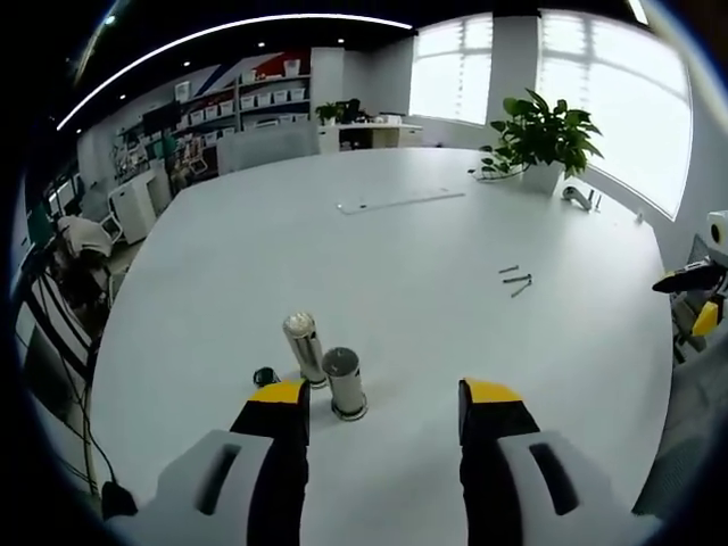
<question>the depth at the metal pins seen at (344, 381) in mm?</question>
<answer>That's 116 mm.</answer>
